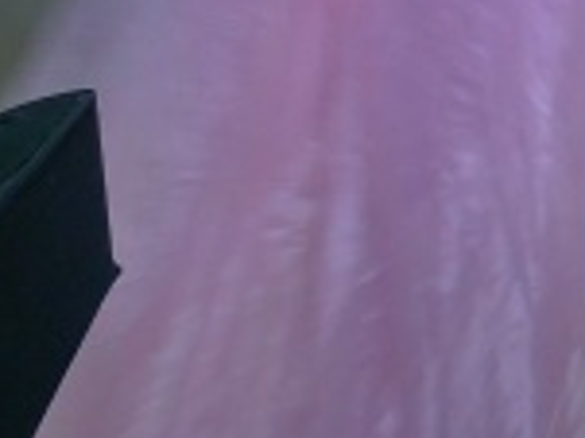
In this picture, how far from the camera is the spot at (555,238)?
(A) 10.0 cm (B) 6.6 cm (C) 15.2 cm
Answer: C
Figure out whether the spot at (75,238) or the spot at (532,219) is nearer the camera.
(A) the spot at (532,219) (B) the spot at (75,238)
Answer: B
What distance separates the spot at (466,261) from the camera?
(A) 15.5 cm (B) 30.8 cm
Answer: A
What depth does the camera see the spot at (168,145) at?
(A) 8.7 cm (B) 4.3 cm (C) 17.6 cm (D) 35.6 cm
Answer: C
39 cm — is the spot at (242,397) closer than that to the camera?
(A) Yes (B) No
Answer: A
What is the distance between the spot at (532,219) and the spot at (296,246), measured point to point?
(A) 6.9 cm (B) 16.2 cm (C) 4.5 cm (D) 10.6 cm
Answer: C
Give me the depth of the spot at (296,246).
(A) 5.0 cm (B) 16.3 cm (C) 7.4 cm (D) 11.0 cm
Answer: B
